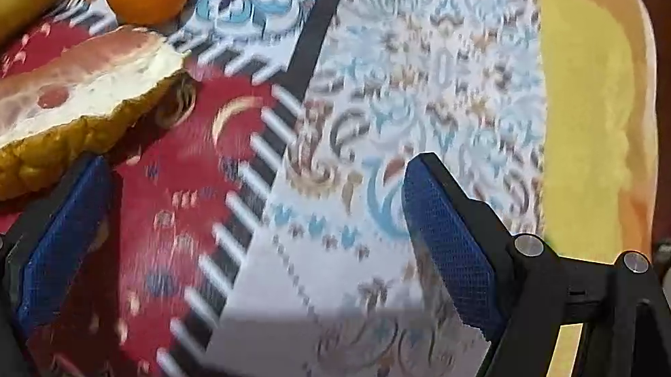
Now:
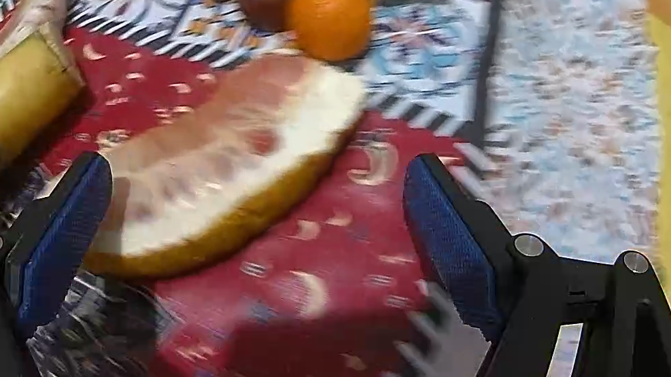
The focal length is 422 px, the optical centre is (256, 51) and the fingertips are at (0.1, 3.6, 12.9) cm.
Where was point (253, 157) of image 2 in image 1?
[38, 109]
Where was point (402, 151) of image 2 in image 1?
[206, 94]
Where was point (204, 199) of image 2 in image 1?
out of view
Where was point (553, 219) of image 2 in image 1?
[393, 176]
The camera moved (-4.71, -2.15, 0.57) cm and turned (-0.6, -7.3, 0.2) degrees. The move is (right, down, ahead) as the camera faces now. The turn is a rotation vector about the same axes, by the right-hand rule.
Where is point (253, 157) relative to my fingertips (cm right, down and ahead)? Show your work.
Same point in image 1: (38, 109)
Lens distortion: too large to triangulate
Depth: about 11.9 cm
Right of the camera = (x - centre x) * depth / focal length = (253 - 256) * 11.9 / 422 = -0.1 cm
Down from the camera = (y - centre y) * depth / focal length = (157 - 51) * 11.9 / 422 = 3.0 cm
Offset = (right, down, depth) - fingertips = (-0.1, 3.0, 11.9) - (0.1, 3.6, 12.9) = (-0.2, -0.6, -1.0) cm
Would the fingertips close on that exact spot? yes
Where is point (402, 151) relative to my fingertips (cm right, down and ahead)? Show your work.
Same point in image 1: (206, 94)
Lens distortion: small
With the camera's turn undone = (206, 94) rotated by (0.6, 7.3, -0.2) degrees = (260, 89)
Parallax in x = 260 - 402 = -142 px
Pixels from centre = 260 - 256 = 4 px
Depth = (focal length * move right - pixels from centre * move ahead) / parallax = (422 * (-4.71) - 4 * 0.57) / (-142) = (-1987.62 - 2.28) / (-142) = -1989.9 / (-142) = 14.0 cm
Right of the camera: about 5.2 cm
Down from the camera: about 3.5 cm
Offset = (right, down, depth) - fingertips = (5.2, 3.5, 14.0) - (0.1, 3.6, 12.9) = (5.1, -0.1, 1.1) cm
Would the fingertips close on that exact spot? no
